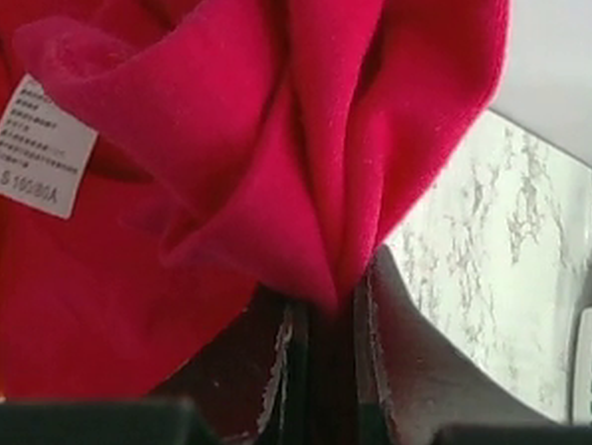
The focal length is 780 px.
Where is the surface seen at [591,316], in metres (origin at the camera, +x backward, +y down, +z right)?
(-0.858, 0.104, 0.328)

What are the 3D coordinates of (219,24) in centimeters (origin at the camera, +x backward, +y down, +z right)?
(-10.9, -2.8, -1.1)

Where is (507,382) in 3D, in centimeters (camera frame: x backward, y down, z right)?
(-77.9, 15.8, 21.1)

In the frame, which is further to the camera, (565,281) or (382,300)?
(565,281)

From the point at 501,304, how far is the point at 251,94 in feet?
2.277

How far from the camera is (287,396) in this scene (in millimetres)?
76

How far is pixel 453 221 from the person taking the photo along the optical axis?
70.4 cm

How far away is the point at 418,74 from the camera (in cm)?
11.4

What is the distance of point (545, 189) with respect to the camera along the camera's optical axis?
824mm

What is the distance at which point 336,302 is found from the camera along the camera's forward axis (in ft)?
0.354

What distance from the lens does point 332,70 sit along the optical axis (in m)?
0.108

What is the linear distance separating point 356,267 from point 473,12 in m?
0.041

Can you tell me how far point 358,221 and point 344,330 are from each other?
23 mm

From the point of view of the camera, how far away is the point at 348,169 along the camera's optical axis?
0.114 meters

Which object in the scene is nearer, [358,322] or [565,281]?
[358,322]

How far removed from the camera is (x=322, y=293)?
10.9 centimetres

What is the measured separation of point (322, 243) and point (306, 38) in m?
0.030

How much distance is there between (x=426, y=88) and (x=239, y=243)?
0.036 metres

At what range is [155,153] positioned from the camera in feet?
0.374

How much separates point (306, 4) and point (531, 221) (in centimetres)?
74.0

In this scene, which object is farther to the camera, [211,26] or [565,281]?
[565,281]
